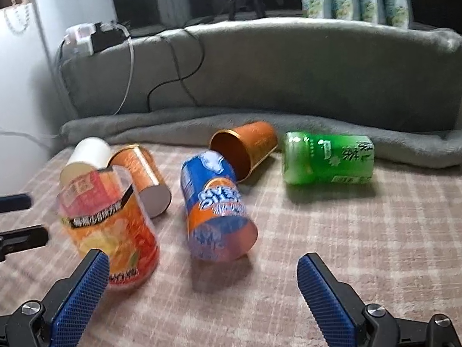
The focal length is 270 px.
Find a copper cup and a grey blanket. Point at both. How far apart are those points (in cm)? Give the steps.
Copper cup: at (246, 146), depth ≈ 32.3 cm
Grey blanket: at (387, 84), depth ≈ 31.7 cm
Gap across the image ≈ 25.8 cm
Depth gap = 32.3 - 31.7 = 0.6 cm
Distance = sqrt(gap across the image^2 + depth gap^2) = sqrt(25.8^2 + 0.6^2) = 25.8 cm
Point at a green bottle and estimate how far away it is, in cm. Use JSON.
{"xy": [312, 158], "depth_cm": 29.2}
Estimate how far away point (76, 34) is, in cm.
46.7
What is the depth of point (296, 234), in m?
0.27
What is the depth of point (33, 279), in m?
0.26
